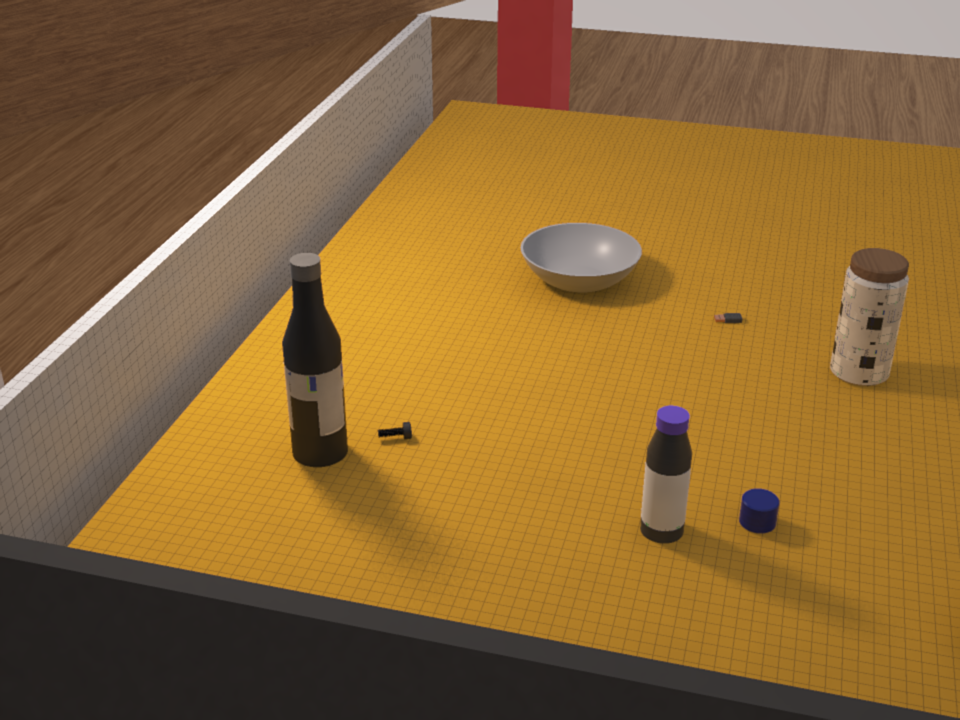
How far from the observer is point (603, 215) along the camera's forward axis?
6.124ft

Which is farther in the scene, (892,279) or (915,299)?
(915,299)

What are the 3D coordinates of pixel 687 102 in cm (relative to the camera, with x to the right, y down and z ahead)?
(80.4, -99.7, 481.4)

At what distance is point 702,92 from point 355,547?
4.034 metres

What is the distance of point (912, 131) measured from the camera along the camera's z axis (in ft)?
14.932

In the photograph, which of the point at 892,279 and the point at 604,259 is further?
the point at 604,259

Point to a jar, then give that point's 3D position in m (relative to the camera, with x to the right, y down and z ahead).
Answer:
(869, 316), at (0.440, -0.049, 1.404)

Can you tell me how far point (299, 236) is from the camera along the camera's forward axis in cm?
178.2

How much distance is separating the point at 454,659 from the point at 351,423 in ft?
2.200

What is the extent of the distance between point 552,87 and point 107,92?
207.9cm

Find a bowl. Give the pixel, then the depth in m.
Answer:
(580, 255), 1.727 m

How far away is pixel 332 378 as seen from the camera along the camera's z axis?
1.272 meters

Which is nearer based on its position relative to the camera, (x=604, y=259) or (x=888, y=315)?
(x=888, y=315)

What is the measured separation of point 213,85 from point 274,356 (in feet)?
12.207

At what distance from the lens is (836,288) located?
65.66 inches

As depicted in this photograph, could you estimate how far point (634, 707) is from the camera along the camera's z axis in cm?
72.1

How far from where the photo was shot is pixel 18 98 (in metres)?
4.462

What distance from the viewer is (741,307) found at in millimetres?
1622

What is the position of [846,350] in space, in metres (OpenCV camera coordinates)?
(0.425, -0.011, 1.441)
